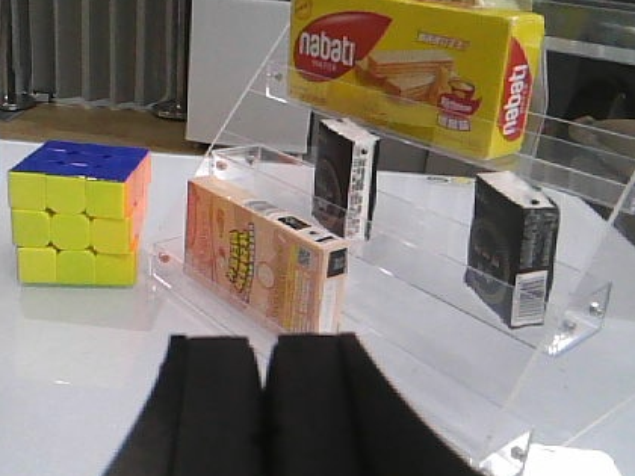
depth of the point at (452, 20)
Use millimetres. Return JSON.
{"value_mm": 479}

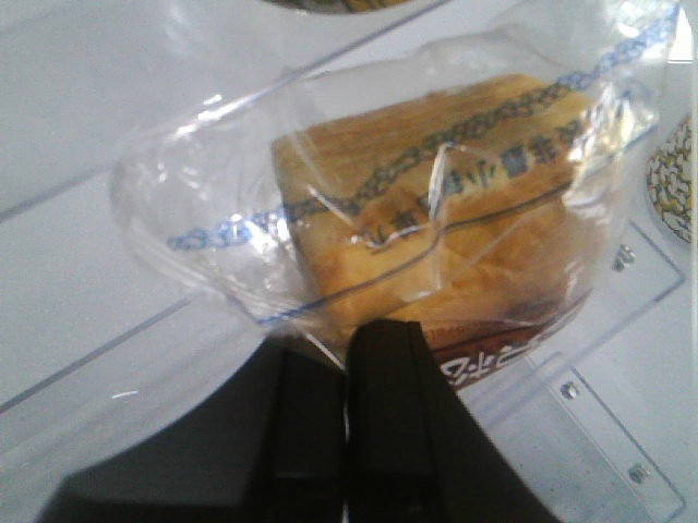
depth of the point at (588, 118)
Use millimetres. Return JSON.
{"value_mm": 207}

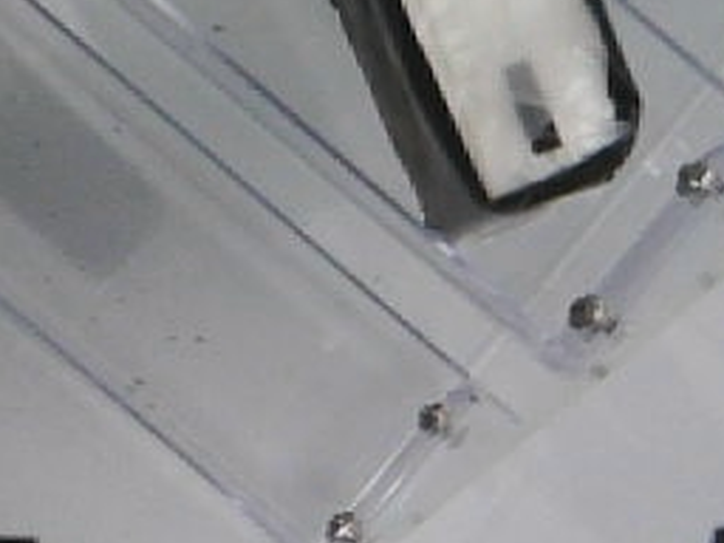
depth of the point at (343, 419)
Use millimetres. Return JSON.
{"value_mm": 320}

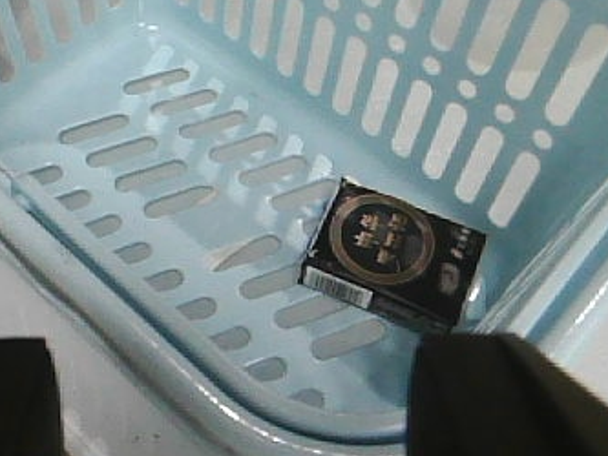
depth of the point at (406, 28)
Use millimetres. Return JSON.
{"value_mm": 395}

